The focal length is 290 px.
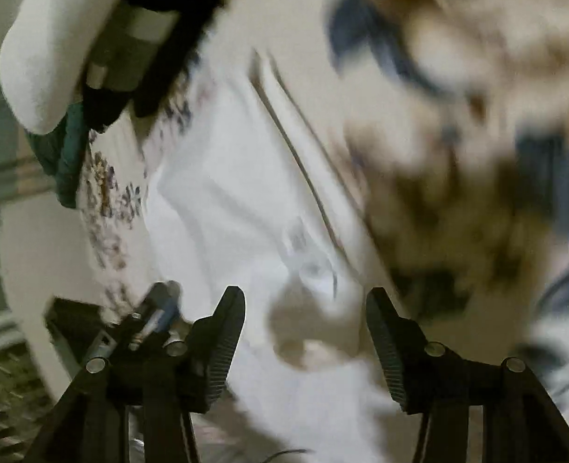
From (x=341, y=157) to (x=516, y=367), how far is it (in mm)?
122

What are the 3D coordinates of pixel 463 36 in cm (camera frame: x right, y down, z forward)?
(7.1, -7.9, 7.8)

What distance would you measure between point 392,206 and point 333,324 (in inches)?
3.37

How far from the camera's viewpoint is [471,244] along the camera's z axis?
106 millimetres

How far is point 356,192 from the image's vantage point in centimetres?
14.1

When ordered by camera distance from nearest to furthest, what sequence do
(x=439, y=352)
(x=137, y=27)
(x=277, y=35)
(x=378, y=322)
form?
(x=439, y=352), (x=378, y=322), (x=277, y=35), (x=137, y=27)

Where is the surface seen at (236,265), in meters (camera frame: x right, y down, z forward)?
(-0.040, 0.028, 0.233)

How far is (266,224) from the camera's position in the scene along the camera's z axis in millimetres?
194

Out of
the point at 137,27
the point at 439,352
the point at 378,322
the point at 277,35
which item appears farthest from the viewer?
the point at 137,27

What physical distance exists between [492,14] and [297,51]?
107 mm

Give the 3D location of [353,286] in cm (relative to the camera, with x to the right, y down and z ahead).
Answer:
(3.8, 3.1, 15.4)

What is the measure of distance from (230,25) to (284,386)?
0.304m

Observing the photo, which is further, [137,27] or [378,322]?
[137,27]

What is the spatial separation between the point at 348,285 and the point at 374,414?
104 mm

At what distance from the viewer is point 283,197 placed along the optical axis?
177 millimetres

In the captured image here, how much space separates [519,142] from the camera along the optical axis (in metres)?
0.079

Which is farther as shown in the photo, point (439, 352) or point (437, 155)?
point (437, 155)

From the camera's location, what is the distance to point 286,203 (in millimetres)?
176

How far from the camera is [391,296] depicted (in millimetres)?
141

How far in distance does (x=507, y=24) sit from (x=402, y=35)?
50 mm

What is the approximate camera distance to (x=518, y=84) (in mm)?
69

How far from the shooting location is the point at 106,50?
0.194 meters

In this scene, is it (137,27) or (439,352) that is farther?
(137,27)
